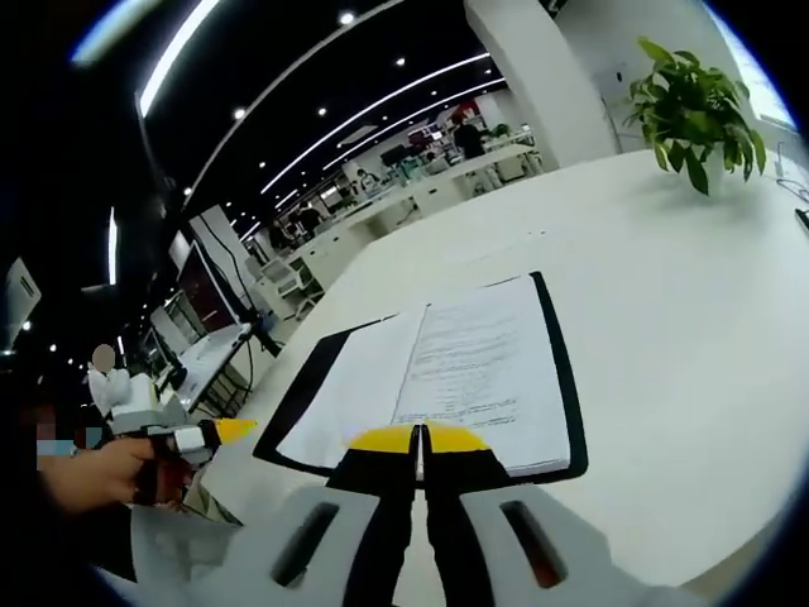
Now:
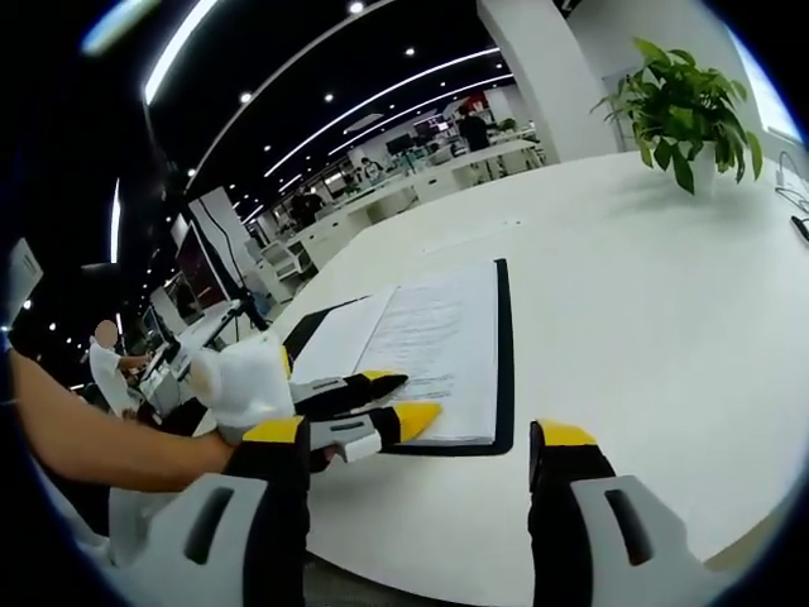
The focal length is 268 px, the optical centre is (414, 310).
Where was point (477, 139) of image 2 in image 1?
[472, 147]
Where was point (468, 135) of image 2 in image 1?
[463, 143]
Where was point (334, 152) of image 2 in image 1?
[328, 166]
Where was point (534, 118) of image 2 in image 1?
[528, 121]
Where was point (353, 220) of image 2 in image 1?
[354, 234]
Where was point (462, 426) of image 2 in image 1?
[535, 452]
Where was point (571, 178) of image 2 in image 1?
[583, 183]
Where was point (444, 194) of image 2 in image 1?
[451, 203]
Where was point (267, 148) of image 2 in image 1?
[262, 165]
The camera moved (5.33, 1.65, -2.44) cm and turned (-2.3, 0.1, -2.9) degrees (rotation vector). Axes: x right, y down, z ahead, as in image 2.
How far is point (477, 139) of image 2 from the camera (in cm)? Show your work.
In image 1: (472, 147)
Lens distortion: too large to triangulate
Depth by eye ≈ 363.2 cm
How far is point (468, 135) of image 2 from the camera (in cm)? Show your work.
In image 1: (463, 143)
Lens distortion: too large to triangulate
Depth by eye ≈ 364.1 cm
